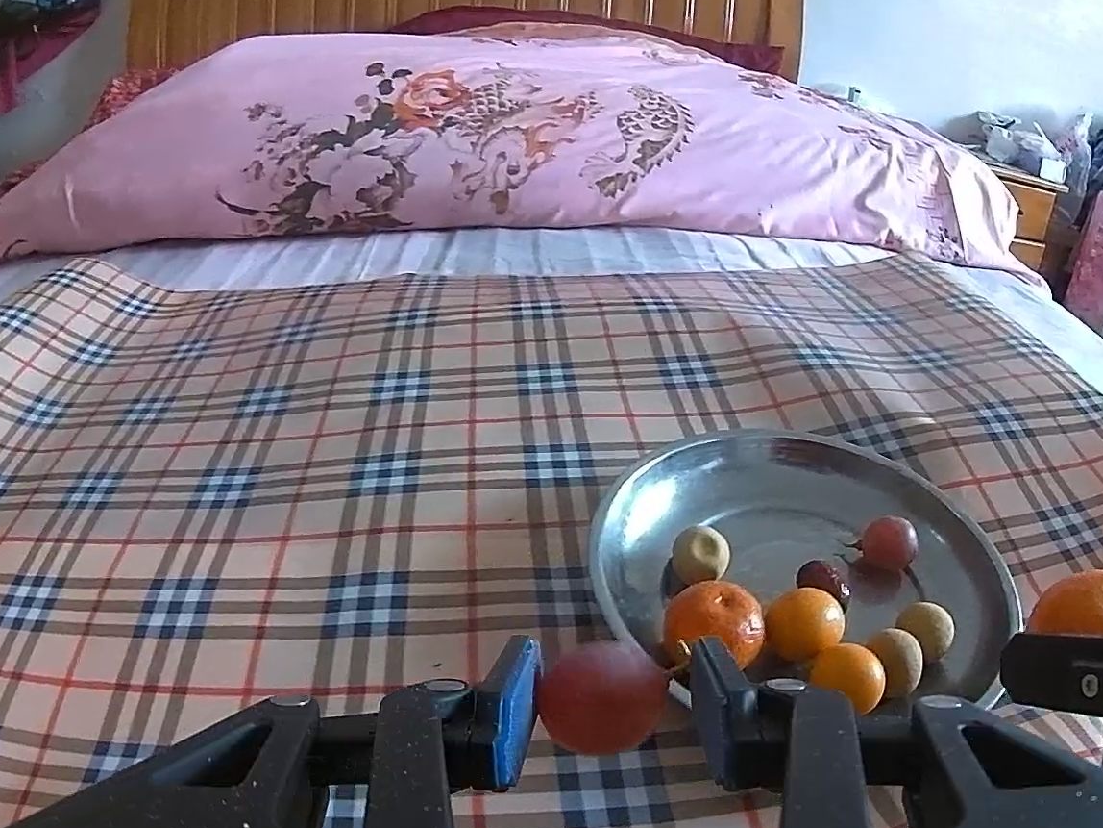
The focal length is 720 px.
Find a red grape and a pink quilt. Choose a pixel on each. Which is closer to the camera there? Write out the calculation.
Red grape: pixel (604, 694), depth ≈ 13.6 cm
Pink quilt: pixel (349, 130), depth ≈ 72.3 cm
Compare the depths: 13.6 < 72.3
Answer: red grape
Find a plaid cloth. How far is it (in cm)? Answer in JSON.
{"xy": [161, 512], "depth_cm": 34.8}
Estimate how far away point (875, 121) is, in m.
1.175
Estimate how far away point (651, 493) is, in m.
0.364
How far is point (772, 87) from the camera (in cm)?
119.9
